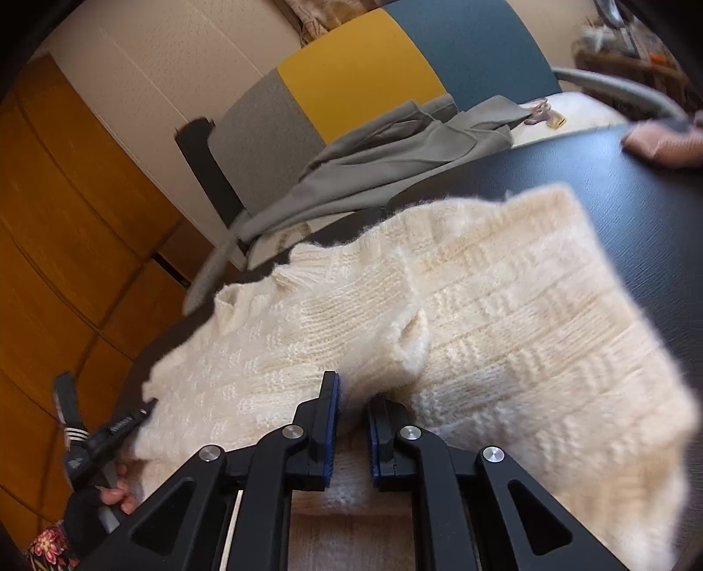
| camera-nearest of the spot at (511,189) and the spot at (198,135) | the spot at (511,189) |
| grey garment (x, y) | (396,154) |
